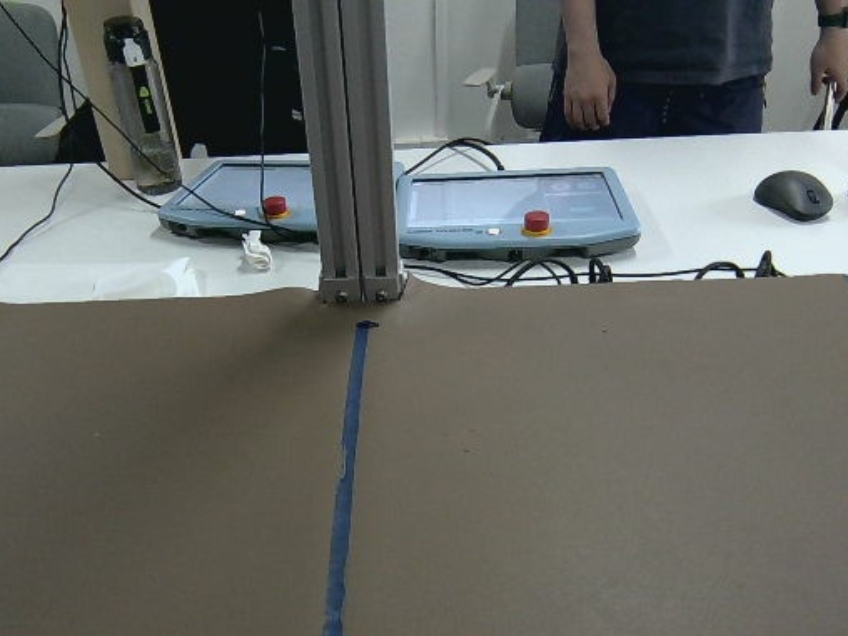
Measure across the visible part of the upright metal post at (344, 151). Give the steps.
Actual size ≈ 5.9 cm
Endpoints: (310, 154), (391, 147)
Size in the image = √((391 − 310)² + (154 − 147)²) = 81 px
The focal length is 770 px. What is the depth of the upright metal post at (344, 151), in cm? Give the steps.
Distance from the camera = focal length × actual size ÷ size in the image = 770 × 5.9 ÷ 81 = 56.1 cm
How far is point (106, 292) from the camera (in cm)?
89.1
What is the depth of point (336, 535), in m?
0.43
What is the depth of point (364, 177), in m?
0.57
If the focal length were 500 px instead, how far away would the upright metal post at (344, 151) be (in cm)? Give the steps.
Distance from the camera = focal length × actual size ÷ size in the image = 500 × 5.9 ÷ 81 = 36.4 cm
